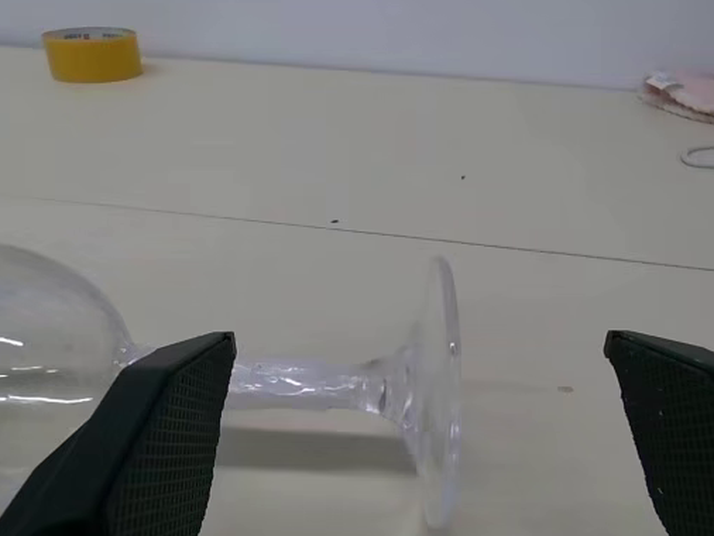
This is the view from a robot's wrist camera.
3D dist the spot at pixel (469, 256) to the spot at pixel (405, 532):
6.9 in
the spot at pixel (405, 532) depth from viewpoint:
6.1 in
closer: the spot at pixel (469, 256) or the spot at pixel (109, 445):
the spot at pixel (109, 445)
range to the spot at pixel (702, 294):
10.8 in
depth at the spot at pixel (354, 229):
12.9 in
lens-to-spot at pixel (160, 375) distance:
2.9 in
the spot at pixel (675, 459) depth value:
3.2 in
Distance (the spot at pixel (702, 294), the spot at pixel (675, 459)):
9.2 in
